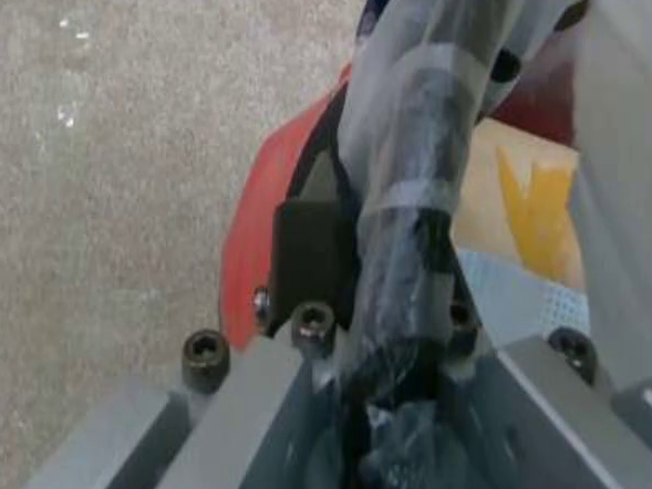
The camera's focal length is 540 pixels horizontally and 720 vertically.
- distance from camera to the point at (x=26, y=10), in cm? Answer in a sentence.
- By my estimate, the point at (x=26, y=10) is 38.9 cm from the camera.
- Any idea how far the point at (x=142, y=337) is from the point at (x=49, y=297), in cm? Answer in a sentence.
- The 3D distance between the point at (x=142, y=337) and the point at (x=49, y=297) comes to 6.4 cm.
- Find the depth of the point at (x=148, y=312). Give it in cm. Answer in a sentence.
- Measured from the camera, the point at (x=148, y=312) is 37.8 cm away.
- Check whether the distance from the camera to the point at (x=220, y=43) is below 20 cm. (Y/N)
- N
